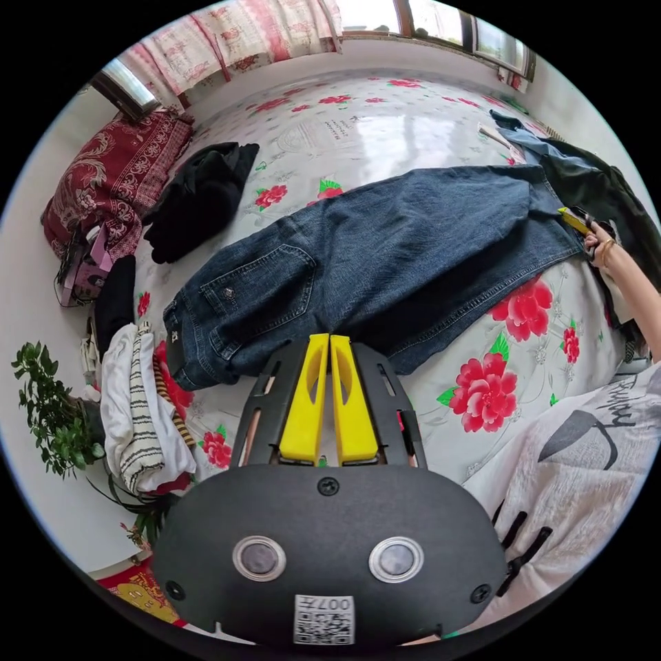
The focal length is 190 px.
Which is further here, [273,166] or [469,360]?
[273,166]

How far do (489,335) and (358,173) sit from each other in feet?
1.59

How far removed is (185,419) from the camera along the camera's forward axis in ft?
1.23

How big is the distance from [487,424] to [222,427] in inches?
21.04

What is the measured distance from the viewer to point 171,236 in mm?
355

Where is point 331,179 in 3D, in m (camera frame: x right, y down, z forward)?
(-0.003, -0.402, 0.399)

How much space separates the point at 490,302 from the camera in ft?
0.93

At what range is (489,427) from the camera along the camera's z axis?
26.4cm

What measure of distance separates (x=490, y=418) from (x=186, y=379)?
1.869 ft

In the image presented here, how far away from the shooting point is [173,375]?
0.963 feet

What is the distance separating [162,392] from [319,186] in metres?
0.65

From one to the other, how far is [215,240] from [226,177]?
0.17 m

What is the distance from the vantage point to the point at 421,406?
0.981 ft

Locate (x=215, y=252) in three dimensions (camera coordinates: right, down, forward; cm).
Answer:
(-30.6, -22.0, 42.3)

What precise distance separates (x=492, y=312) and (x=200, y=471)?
741 mm

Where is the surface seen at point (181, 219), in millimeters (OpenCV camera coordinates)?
(-365, -282, 329)

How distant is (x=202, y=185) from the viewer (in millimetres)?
292

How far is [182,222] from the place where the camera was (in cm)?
33.7

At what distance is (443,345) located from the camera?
289 mm

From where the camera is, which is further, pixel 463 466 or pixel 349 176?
pixel 349 176
